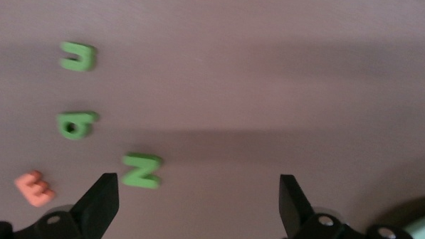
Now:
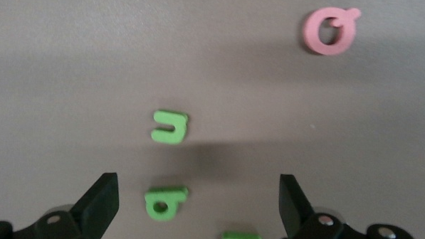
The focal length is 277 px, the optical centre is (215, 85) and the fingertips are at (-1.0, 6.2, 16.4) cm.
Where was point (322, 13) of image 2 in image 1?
out of view
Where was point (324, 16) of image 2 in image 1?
out of view
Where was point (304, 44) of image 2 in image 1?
out of view
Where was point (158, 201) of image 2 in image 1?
[70, 123]
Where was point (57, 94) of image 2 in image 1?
out of view
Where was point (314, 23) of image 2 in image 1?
out of view
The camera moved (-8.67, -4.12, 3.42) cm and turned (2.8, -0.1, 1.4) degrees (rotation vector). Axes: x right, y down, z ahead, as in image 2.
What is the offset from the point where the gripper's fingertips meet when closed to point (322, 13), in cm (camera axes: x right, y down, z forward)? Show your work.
In image 1: out of view, so can't triangulate
Estimated depth: about 18.5 cm
Right of the camera = (x - centre x) * depth / focal length = (322 - 215) * 18.5 / 277 = 7.1 cm
Down from the camera = (y - centre y) * depth / focal length = (13 - 85) * 18.5 / 277 = -4.8 cm
From the fingertips = (right, down, depth) - fingertips = (7.1, -4.8, 18.5) - (-1.0, 6.2, 16.4) = (8.1, -11.0, 2.1) cm
Between the fingers? no
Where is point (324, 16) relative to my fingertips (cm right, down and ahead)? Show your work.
In image 1: out of view, so can't triangulate
Estimated depth: about 18.4 cm
Right of the camera = (x - centre x) * depth / focal length = (324 - 215) * 18.4 / 277 = 7.2 cm
Down from the camera = (y - centre y) * depth / focal length = (16 - 85) * 18.4 / 277 = -4.6 cm
From the fingertips = (right, down, depth) - fingertips = (7.2, -4.6, 18.4) - (-1.0, 6.2, 16.4) = (8.2, -10.8, 2.0) cm
Between the fingers? no
